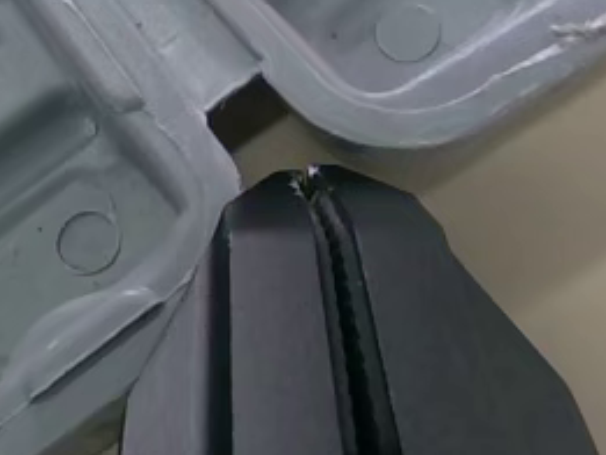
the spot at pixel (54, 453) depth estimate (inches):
3
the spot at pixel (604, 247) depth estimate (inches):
4
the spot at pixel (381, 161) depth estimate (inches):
4
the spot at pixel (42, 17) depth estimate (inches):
4
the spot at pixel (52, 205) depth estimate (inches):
4
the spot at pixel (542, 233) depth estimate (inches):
4
